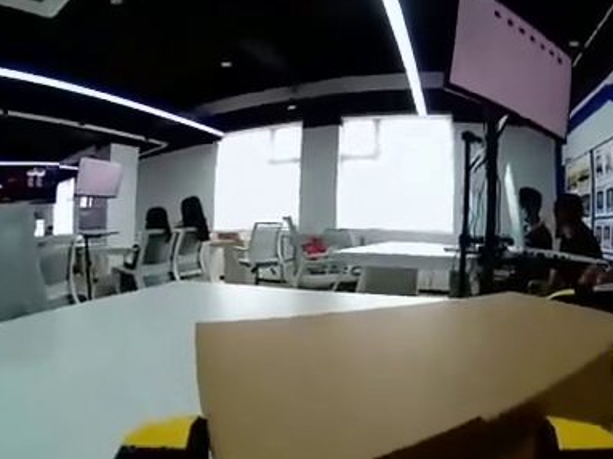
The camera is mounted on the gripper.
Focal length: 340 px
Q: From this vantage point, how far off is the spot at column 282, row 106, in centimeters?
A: The camera is 511.0 centimeters from the spot at column 282, row 106.
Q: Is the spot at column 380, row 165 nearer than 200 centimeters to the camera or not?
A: no
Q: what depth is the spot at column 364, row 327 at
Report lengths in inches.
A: Approximately 7.2 inches.
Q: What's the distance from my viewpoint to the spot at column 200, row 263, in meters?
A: It's 3.673 meters away.
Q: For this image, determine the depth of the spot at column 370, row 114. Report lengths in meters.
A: Estimated at 4.926 meters.
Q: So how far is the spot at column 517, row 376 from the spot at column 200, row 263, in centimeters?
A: Just about 380.1 centimeters.
